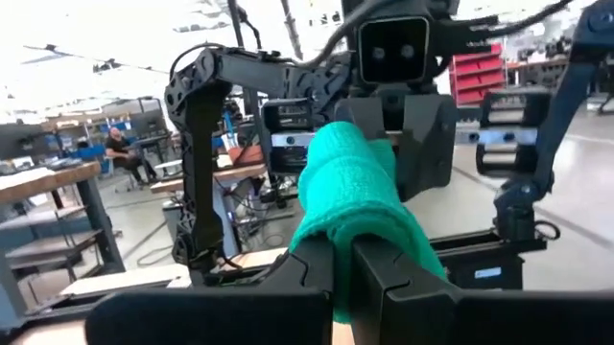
### Alignment to the teal bandage roll at (x=348, y=196), two components please: lateral and vertical.
right: 0.2 centimetres / up: 1.8 centimetres

